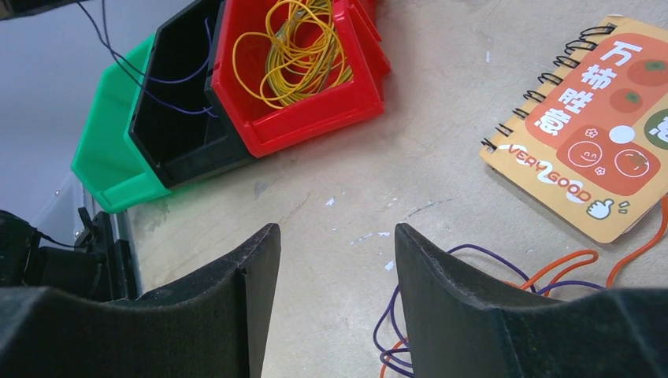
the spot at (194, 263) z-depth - 33.3 cm
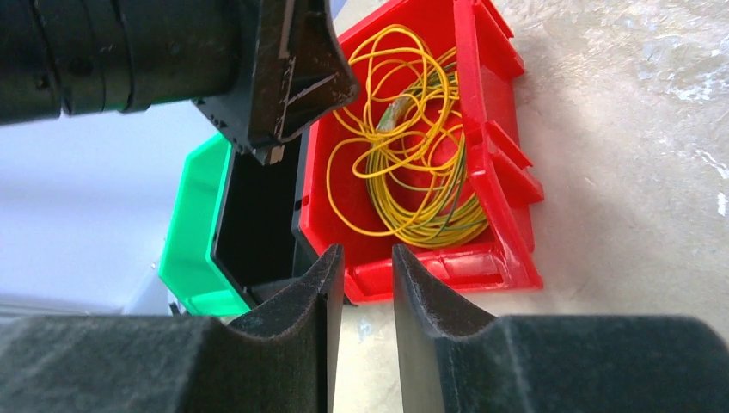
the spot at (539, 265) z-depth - 20.2 cm
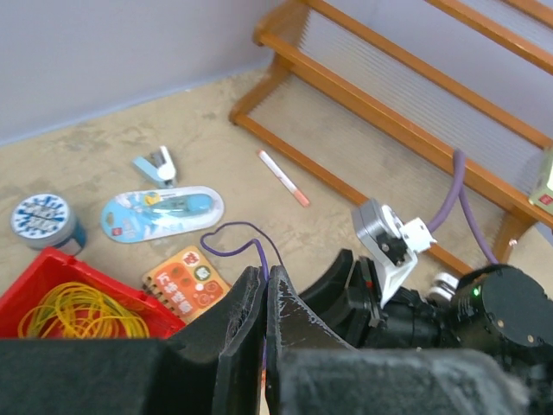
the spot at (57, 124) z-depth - 57.8 cm
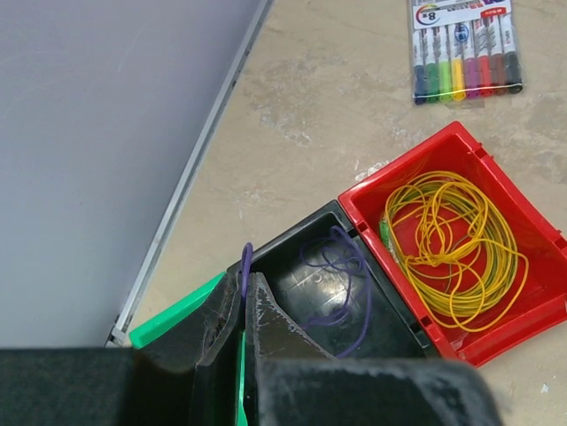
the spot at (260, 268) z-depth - 36.3 cm
